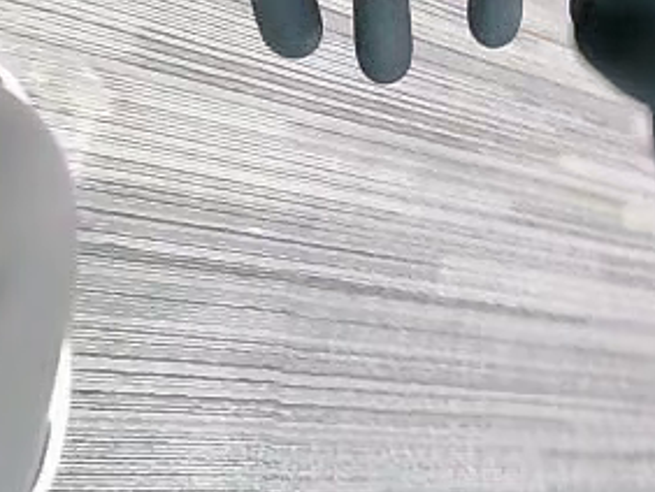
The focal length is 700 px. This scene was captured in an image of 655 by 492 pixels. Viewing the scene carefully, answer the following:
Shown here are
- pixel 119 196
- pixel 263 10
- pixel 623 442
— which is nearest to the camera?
pixel 263 10

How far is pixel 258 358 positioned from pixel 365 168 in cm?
17.1

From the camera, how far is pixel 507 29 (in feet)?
0.541

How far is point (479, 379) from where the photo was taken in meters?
0.638

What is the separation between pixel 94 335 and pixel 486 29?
1.372 feet

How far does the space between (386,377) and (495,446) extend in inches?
5.35

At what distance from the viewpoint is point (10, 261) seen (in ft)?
0.536

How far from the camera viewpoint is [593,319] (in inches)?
26.89

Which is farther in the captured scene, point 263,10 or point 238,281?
point 238,281

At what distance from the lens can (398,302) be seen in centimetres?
60.1

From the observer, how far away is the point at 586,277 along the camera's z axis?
675 millimetres

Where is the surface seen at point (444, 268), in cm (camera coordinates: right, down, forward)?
(10.4, 1.9, 61.5)

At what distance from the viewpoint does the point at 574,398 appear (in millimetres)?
681

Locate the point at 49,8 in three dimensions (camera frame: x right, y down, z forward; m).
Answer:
(-0.184, -0.161, 0.481)

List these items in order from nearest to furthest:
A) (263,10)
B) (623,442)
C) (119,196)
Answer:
(263,10) < (119,196) < (623,442)

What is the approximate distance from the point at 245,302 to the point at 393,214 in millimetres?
141

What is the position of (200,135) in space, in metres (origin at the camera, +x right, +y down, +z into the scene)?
(-0.093, -0.084, 0.528)

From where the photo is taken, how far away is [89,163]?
19.78 inches

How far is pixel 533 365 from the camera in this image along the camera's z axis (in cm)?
66.0

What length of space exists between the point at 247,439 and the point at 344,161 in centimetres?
22.6

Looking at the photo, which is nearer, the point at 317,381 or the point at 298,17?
the point at 298,17

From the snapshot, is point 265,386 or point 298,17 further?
point 265,386

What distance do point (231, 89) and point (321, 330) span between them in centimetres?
20.4
